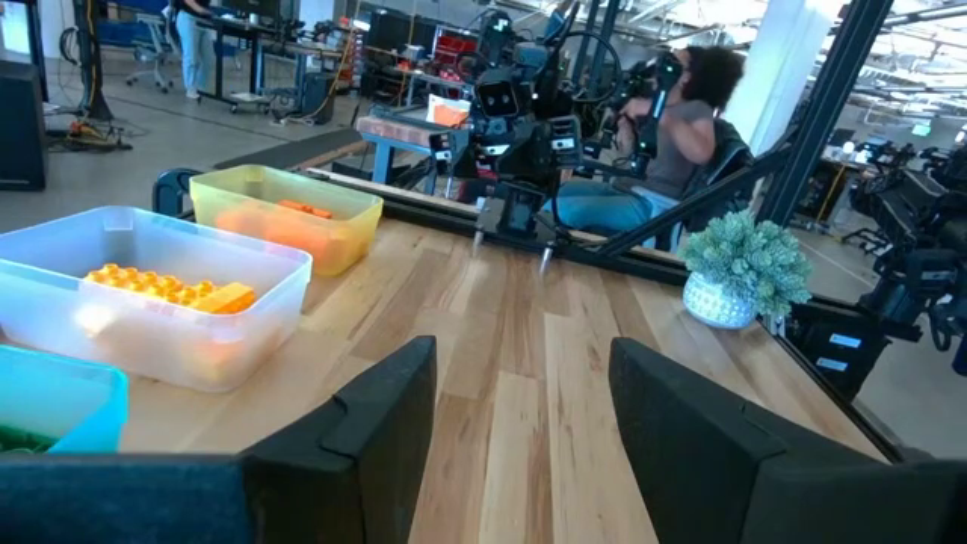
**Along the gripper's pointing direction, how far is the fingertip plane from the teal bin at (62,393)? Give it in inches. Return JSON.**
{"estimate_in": 4.3}

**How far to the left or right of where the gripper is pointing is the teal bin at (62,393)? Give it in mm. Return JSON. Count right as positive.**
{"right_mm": -222}

